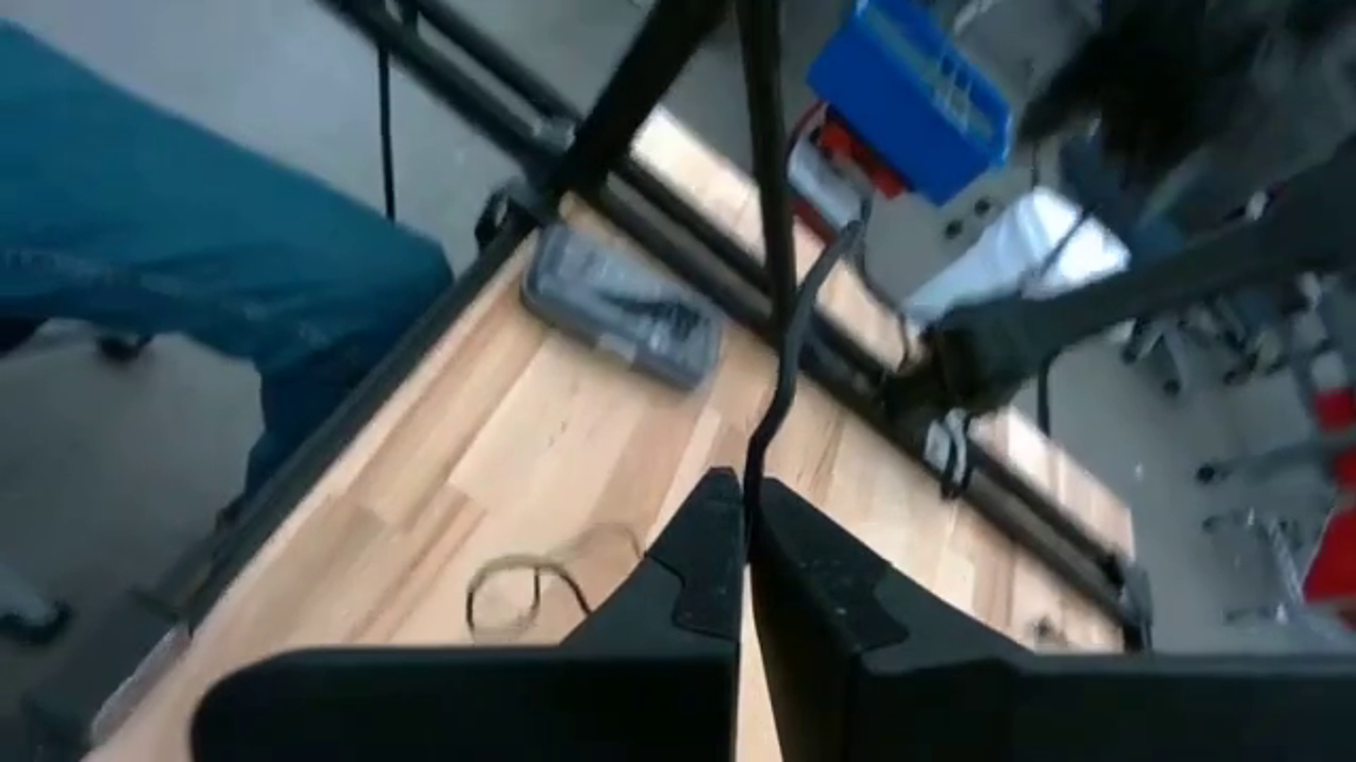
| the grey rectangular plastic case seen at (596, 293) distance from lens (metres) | 0.495 |
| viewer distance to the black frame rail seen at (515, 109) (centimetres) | 55.1 |
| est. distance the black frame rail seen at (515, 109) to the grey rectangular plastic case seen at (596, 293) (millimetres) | 181 |
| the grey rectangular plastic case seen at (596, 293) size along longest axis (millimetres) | 155 |
